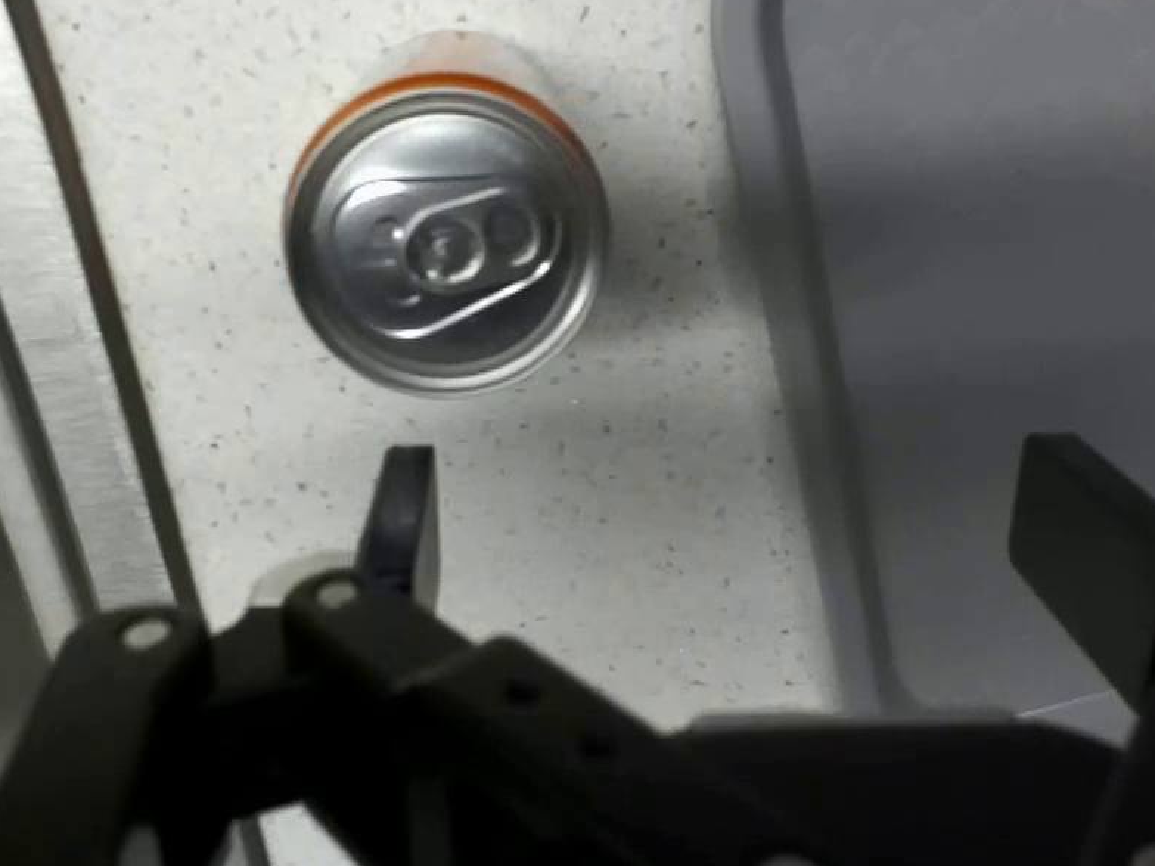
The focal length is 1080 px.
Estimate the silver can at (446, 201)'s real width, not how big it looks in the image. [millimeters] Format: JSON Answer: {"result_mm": 54}
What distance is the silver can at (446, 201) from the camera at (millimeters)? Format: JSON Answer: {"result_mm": 177}
